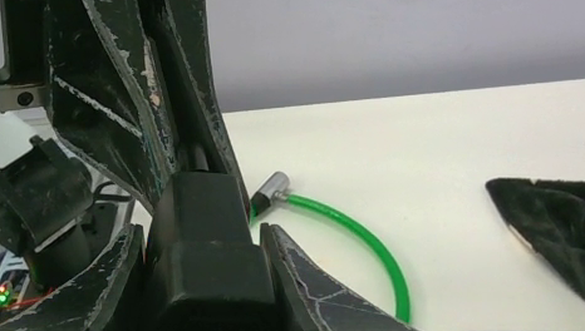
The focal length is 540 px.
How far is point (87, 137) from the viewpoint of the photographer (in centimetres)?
18.9

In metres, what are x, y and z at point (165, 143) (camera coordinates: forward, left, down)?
(0.156, 0.038, -0.006)

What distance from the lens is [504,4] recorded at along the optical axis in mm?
720

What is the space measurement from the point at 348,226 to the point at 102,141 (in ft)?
1.269

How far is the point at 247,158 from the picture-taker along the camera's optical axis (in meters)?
0.659

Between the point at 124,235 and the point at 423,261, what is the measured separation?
0.432m

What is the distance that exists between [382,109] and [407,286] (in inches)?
11.29

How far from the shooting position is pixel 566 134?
25.90 inches

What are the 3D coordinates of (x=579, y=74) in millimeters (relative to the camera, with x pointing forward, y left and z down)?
(789, -379, -122)

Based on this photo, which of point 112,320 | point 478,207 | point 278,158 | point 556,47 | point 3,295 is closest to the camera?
point 112,320

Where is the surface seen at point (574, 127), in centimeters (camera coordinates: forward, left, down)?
(66.8, -31.6, -4.3)

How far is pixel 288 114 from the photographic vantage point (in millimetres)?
730

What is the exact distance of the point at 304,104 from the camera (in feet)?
2.447

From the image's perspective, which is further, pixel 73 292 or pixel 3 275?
pixel 3 275

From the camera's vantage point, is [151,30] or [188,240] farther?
[151,30]

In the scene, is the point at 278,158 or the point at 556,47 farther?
the point at 556,47

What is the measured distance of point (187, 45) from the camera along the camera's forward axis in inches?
6.52

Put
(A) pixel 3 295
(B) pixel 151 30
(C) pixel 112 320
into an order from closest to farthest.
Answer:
(C) pixel 112 320 < (B) pixel 151 30 < (A) pixel 3 295

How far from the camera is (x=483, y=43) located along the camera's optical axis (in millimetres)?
751

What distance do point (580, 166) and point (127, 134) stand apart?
561mm

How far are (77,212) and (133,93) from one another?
343mm

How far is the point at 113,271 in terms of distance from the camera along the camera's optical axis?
0.334ft

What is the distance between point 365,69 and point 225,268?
69.1cm
